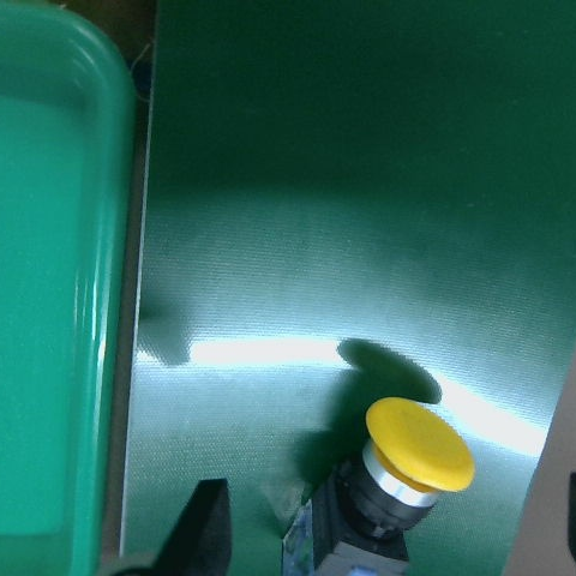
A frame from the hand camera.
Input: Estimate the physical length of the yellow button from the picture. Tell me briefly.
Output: close to 0.036m
